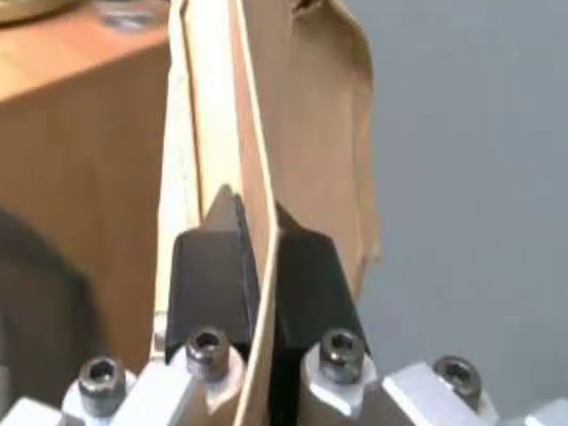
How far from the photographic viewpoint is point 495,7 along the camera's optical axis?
362mm

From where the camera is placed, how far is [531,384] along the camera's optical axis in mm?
426

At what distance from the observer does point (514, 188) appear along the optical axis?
0.391 m

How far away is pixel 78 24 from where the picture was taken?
1.825 feet

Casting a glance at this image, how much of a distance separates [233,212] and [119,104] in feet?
1.314

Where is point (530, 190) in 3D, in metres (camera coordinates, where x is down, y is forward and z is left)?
(-0.012, 0.382, -0.165)

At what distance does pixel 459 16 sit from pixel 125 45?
0.308 metres

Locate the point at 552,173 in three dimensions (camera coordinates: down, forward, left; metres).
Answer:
(-0.019, 0.366, -0.171)

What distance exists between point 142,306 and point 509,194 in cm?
39.5

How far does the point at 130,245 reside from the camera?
557 millimetres

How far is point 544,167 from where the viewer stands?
0.370 metres

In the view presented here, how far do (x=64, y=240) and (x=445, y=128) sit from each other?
352 mm

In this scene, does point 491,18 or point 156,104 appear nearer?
point 491,18

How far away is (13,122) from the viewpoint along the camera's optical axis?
1.359 ft

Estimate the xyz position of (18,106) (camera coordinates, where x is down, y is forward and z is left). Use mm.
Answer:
(-70, 414, 228)

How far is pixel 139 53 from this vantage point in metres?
0.499

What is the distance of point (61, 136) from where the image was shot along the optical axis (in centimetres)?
45.4

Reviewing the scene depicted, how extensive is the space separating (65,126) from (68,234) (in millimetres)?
85

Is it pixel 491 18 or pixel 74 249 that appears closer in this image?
pixel 491 18
